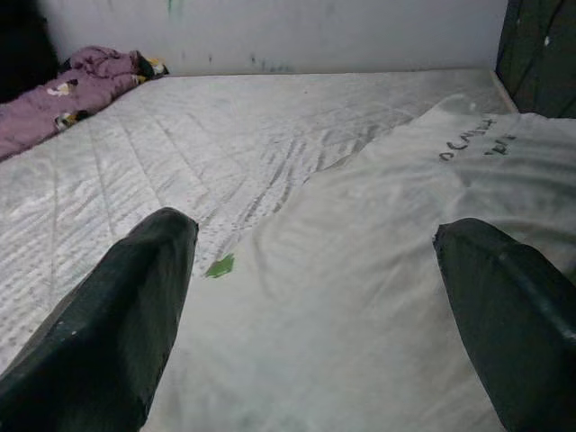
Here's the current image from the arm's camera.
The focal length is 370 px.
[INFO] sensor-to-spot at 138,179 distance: 32in
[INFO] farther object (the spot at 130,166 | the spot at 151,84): The spot at 151,84
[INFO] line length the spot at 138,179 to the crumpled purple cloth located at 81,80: 35in
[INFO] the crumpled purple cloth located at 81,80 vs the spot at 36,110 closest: The spot at 36,110
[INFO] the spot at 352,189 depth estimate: 16in
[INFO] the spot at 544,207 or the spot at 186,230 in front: The spot at 186,230
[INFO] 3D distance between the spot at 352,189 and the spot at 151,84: 52in
